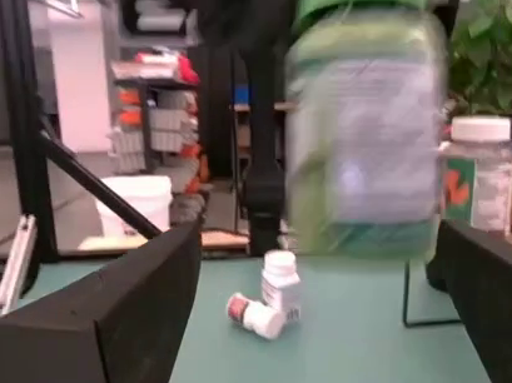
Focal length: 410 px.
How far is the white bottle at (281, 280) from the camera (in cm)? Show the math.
Real span ≈ 7.2 cm
Edges: (281, 250), (281, 311)
Span in pixels = 311 - 250 = 61 px
Depth = focal length × real span / span in pixels = 410 × 7.2 / 61 = 48.4 cm
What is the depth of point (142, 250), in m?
0.084
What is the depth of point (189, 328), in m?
0.498
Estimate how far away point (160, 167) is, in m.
2.807
